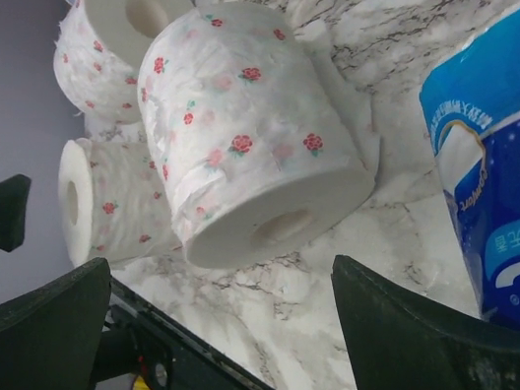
Q: Would shifting the rose-printed roll at (254, 153) a little to the right in the picture bring it closer to the blue pack at (484, 98) there?
A: yes
Q: Cropping steadily from the right border, which object starts losing pixels first: the blue pack at (484, 98) or the rose-printed roll at (254, 153)?
A: the blue pack
